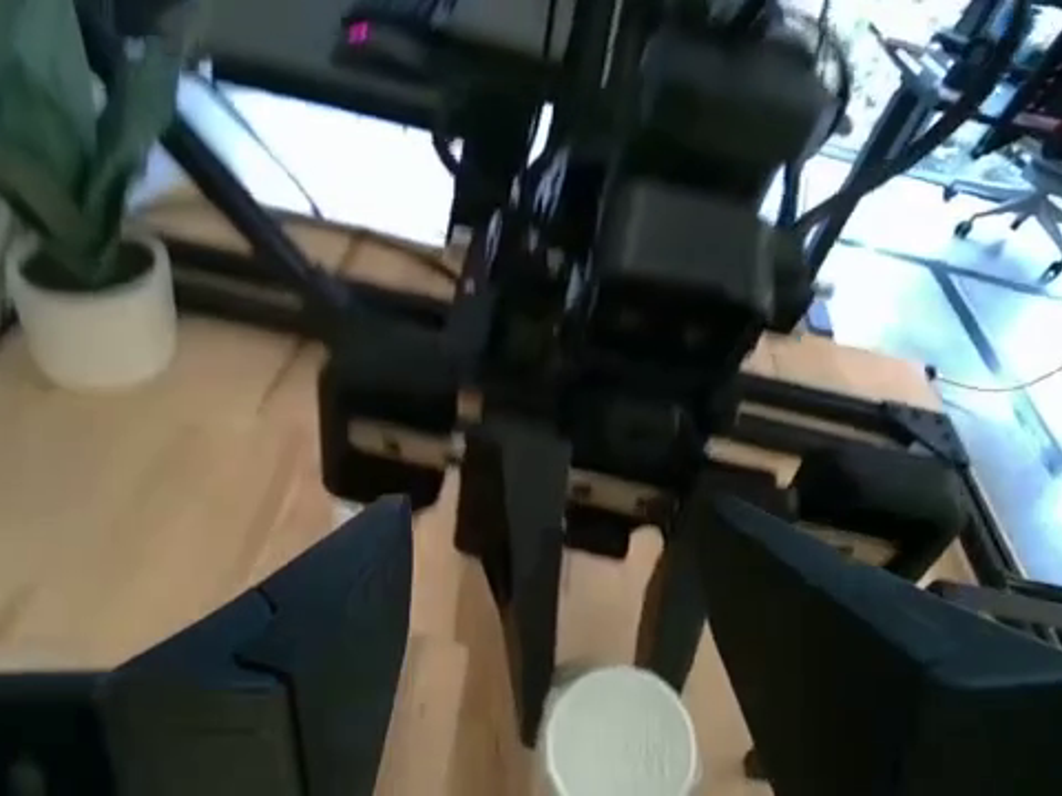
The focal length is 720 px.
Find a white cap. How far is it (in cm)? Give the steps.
Position in the image: (618, 730)
Edges: (543, 730), (693, 730)
Apparent size = 693 - 543 = 150 px
Physical size ≈ 2.7 cm
Depth = focal length × physical size / apparent size = 720 × 2.7 / 150 = 13.0 cm
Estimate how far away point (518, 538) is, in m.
0.191
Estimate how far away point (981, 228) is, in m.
3.362
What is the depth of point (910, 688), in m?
0.061
